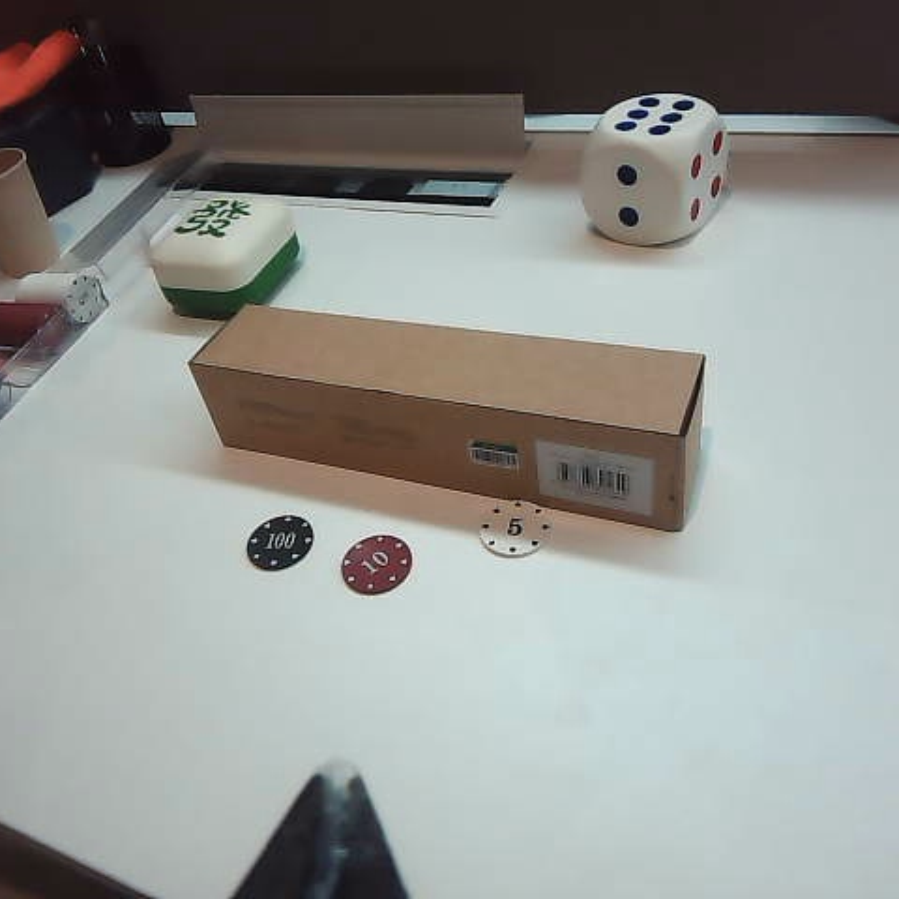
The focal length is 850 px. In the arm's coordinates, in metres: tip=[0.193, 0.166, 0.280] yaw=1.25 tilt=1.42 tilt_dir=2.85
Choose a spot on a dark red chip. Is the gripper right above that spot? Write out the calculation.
Dark red chip: at (377, 562)
Spot straight below the gripper: below the image
Error right in the image ≈ -0.067 m
Error up in the image ≈ 0.259 m
Image right, in the arm's axes = (cos(yaw), sin(yaw)) = (cos(1.25), sin(1.25)) = (0.315, 0.949)
Image up, in the arm's axes = (-sin(yaw), cos(yaw)) = (-0.949, 0.315)
Move = error right × image right + error up × image up = -0.067 × (0.315, 0.949) + 0.259 × (-0.949, 0.315) = (-0.267, 0.018) m
New position = tip + move = (0.193, 0.166) + (-0.267, 0.018) = (-0.074, 0.184) m
Distance to move = √((-0.267)² + 0.018²) = 0.268 m
Lined up (within 0.02 m)? 0.268 ≥ 0.02, so no
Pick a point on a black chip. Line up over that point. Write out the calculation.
Black chip: at (278, 544)
Spot straight below the gripper: below the image
Error right in the image ≈ -0.126 m
Error up in the image ≈ 0.281 m
Image right, in the arm's axes = (cos(yaw), sin(yaw)) = (cos(1.25), sin(1.25)) = (0.315, 0.949)
Image up, in the arm's axes = (-sin(yaw), cos(yaw)) = (-0.949, 0.315)
Move = error right × image right + error up × image up = -0.126 × (0.315, 0.949) + 0.281 × (-0.949, 0.315) = (-0.306, -0.031) m
New position = tip + move = (0.193, 0.166) + (-0.306, -0.031) = (-0.113, 0.135) m
Distance to move = √((-0.306)² + (-0.031)²) = 0.308 m
Lined up before the move (within 0.02 m)? 0.308 ≥ 0.02, so no
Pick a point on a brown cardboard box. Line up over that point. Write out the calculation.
Brown cardboard box: at (574, 426)
Spot straight below the gripper: below the image
Error right in the image ≈ 0.045 m
Error up in the image ≈ 0.279 m
Image right, in the arm's axes = (cos(yaw), sin(yaw)) = (cos(1.25), sin(1.25)) = (0.315, 0.949)
Image up, in the arm's axes = (-sin(yaw), cos(yaw)) = (-0.949, 0.315)
Move = error right × image right + error up × image up = 0.045 × (0.315, 0.949) + 0.279 × (-0.949, 0.315) = (-0.251, 0.131) m
New position = tip + move = (0.193, 0.166) + (-0.251, 0.131) = (-0.058, 0.297) m
Distance to move = √((-0.251)² + 0.131²) = 0.283 m
Lined up before the move (within 0.02 m)? 0.283 ≥ 0.02, so no
